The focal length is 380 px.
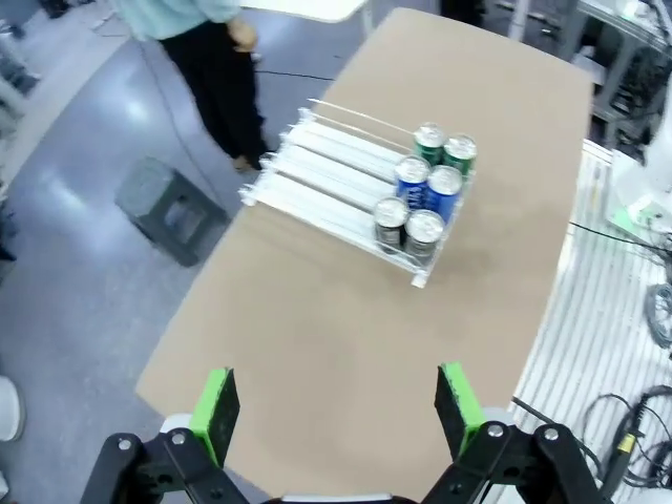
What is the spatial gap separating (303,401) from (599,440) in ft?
2.040

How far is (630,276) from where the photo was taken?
27.86 inches

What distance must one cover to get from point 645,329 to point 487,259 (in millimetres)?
479

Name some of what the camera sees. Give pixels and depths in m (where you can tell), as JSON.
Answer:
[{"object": "grey stool", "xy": [171, 210]}, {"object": "cans", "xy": [425, 194], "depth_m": 0.590}, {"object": "dispenser", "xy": [326, 184], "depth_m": 0.721}]

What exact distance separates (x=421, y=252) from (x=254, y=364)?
0.334 m

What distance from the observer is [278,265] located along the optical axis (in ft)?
2.219

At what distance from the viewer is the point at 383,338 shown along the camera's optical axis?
0.609 metres

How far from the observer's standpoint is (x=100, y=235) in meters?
1.843

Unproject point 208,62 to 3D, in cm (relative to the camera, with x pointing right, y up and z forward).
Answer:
(-43.0, 64.3, 109.9)

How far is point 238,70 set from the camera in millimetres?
1190

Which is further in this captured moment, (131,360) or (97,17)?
(97,17)

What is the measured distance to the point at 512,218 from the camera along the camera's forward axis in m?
0.656

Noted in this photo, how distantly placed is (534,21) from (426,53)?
218.4cm

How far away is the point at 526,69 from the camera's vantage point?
2.601ft

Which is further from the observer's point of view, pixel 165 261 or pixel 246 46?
pixel 165 261

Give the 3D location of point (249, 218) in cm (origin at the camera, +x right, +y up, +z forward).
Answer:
(-17.0, 7.0, 71.8)

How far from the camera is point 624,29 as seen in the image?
1.114 metres

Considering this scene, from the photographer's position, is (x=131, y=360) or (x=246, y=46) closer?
(x=246, y=46)
